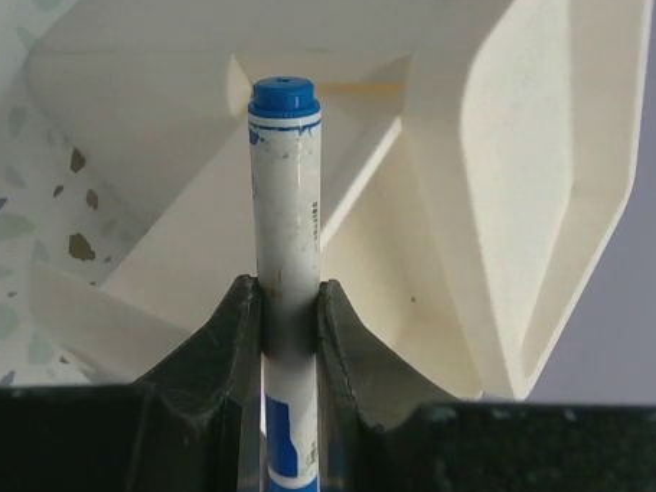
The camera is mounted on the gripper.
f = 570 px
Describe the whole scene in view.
A dark two-fingered gripper holds a worn white and blue marker upright in the frame. Behind it is an off-white, angular container with open compartments. A pale speckled surface shows on the left and a plain greyish-purple area on the right.
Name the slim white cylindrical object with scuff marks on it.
A marker pen
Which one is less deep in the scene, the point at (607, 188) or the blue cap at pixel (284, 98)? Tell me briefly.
The blue cap at pixel (284, 98) is the nearer one.
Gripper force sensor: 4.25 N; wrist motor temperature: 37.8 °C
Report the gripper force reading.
The gripper force reading is 4.25 N.
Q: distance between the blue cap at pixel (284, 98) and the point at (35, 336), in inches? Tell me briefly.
Somewhere around 12 in.
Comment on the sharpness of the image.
Slightly soft and grainy
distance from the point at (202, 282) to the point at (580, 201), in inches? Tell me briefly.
Looks like 14 in.
